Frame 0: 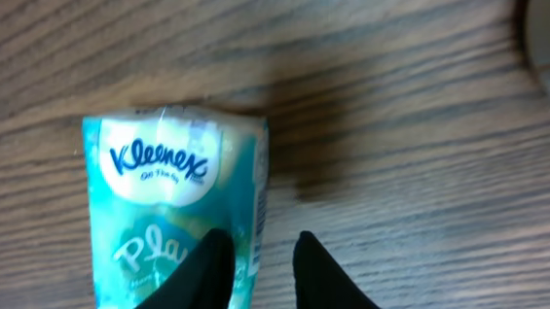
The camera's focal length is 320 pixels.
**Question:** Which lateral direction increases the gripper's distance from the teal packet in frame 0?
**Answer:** right

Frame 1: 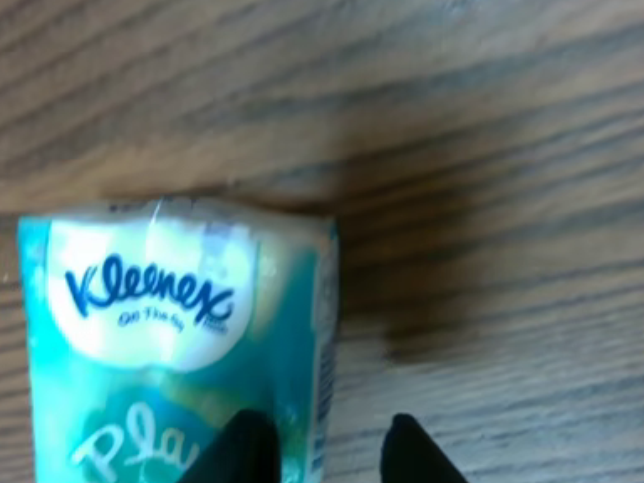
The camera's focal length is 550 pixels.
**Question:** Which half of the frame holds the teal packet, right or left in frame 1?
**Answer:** left

